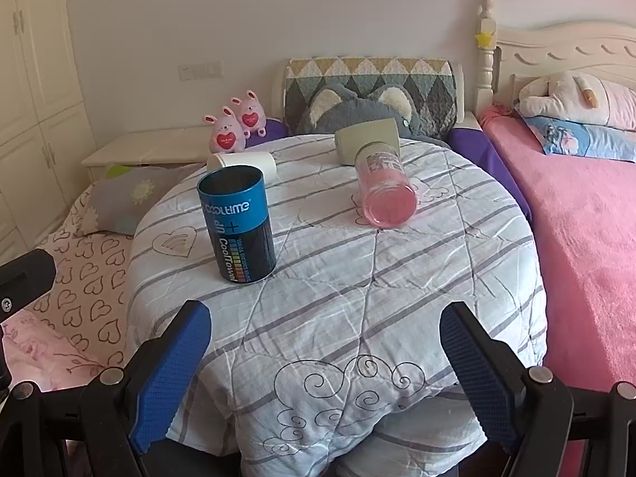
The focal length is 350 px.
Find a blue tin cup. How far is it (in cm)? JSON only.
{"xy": [237, 225], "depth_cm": 31.3}
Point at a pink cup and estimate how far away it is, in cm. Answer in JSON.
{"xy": [384, 189], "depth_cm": 39.8}
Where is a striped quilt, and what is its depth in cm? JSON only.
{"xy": [359, 280], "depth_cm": 34.8}
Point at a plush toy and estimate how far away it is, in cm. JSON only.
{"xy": [610, 102], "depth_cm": 93.5}
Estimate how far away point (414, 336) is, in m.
0.28
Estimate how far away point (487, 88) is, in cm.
124.3
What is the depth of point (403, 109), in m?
1.15
